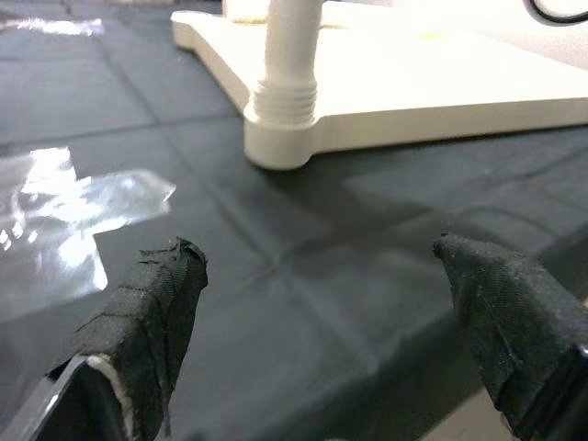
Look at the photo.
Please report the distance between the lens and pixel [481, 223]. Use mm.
Around 273 millimetres.
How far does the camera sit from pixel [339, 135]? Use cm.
Around 31.4 centimetres.
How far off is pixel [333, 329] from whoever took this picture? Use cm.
Around 18.6 centimetres.
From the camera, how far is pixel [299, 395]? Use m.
Around 0.158 metres.
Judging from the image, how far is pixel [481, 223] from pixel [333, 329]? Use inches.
Around 6.1 inches.
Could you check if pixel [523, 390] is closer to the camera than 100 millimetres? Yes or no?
Yes.
